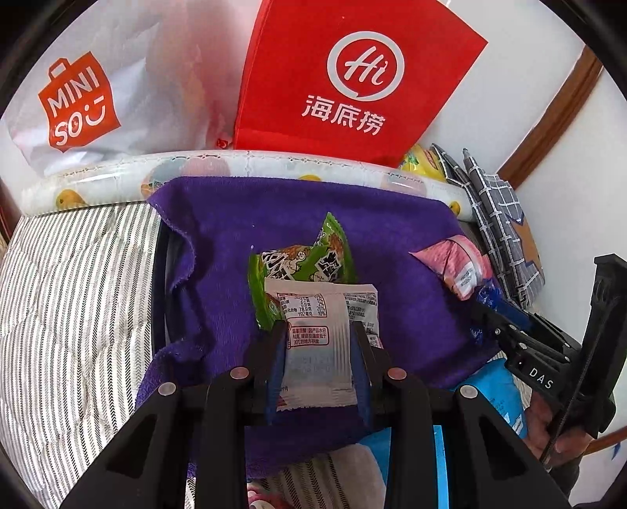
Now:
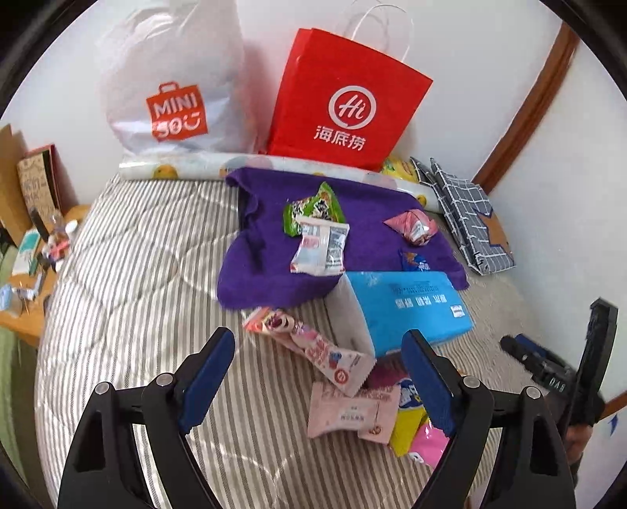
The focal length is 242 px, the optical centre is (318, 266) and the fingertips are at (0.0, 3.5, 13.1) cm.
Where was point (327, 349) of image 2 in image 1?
out of view
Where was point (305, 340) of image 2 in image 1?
out of view
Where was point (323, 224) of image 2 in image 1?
[328, 291]
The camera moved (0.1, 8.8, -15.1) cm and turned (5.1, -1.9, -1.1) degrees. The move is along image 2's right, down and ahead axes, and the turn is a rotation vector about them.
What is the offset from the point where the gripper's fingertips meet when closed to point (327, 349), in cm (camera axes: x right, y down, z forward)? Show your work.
Match in image 1: out of view, so can't triangulate
Depth by eye ≈ 19.6 cm
Right of the camera ≈ 0.7 cm
Down from the camera ≈ 7.0 cm
Offset = (right, down, depth) - fingertips = (0.7, 7.0, 19.6) - (0.0, 3.5, 13.1) = (0.7, 3.5, 6.5) cm
If I closed now, would that point be between the fingertips? no
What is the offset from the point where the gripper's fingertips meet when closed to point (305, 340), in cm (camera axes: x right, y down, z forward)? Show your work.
Match in image 1: out of view, so can't triangulate
Depth by eye ≈ 20.3 cm
Right of the camera ≈ -1.1 cm
Down from the camera ≈ 6.4 cm
Offset = (right, down, depth) - fingertips = (-1.1, 6.4, 20.3) - (0.0, 3.5, 13.1) = (-1.1, 2.9, 7.2) cm
If I closed now, would that point be between the fingertips? no
